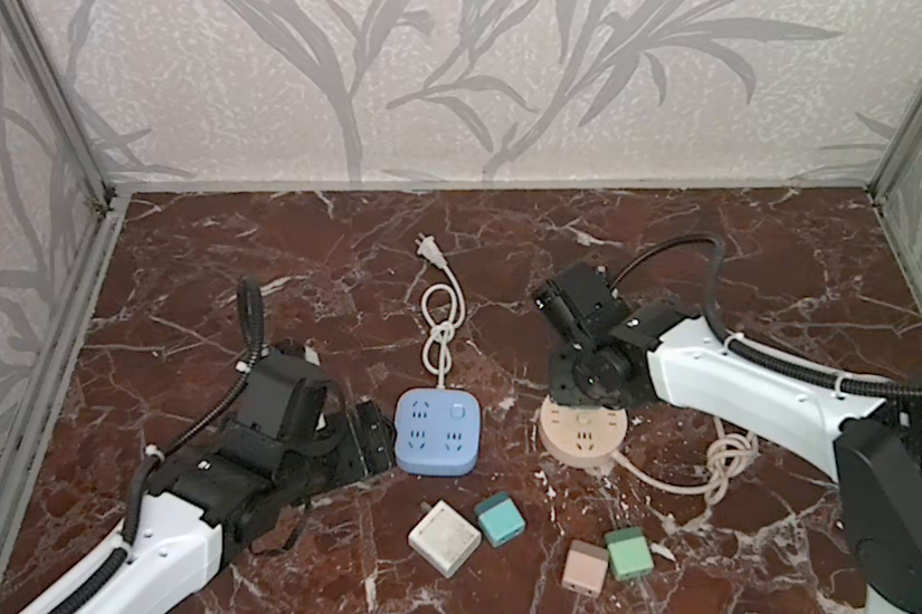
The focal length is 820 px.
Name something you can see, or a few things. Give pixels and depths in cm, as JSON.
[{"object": "white plug of blue strip", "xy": [427, 247], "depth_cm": 114.4}, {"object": "white cube adapter", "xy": [445, 539], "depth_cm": 86.7}, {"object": "teal cube adapter", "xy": [503, 520], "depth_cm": 89.3}, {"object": "white cable of blue strip", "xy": [442, 307], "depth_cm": 110.2}]
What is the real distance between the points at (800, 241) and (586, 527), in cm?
54.7
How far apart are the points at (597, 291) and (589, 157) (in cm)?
53.3
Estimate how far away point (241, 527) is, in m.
0.589
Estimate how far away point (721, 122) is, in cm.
121.4
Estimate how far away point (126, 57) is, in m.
1.103
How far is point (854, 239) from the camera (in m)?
1.188
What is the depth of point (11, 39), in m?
1.036
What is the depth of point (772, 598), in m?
0.858
